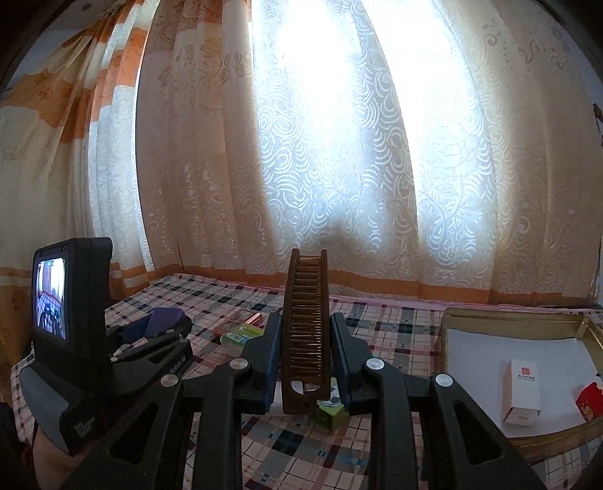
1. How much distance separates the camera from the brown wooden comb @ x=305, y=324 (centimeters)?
Roughly 11.4 centimeters from the viewpoint.
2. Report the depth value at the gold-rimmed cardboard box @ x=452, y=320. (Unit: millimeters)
I'd estimate 257 millimeters.
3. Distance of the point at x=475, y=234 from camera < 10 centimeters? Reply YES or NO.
NO.
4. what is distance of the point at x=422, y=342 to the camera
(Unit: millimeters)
Maybe 275 millimeters.
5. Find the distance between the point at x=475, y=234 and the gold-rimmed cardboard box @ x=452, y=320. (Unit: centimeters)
I'd say 14.9 centimeters.
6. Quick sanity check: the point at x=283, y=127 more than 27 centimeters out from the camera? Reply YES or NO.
YES.
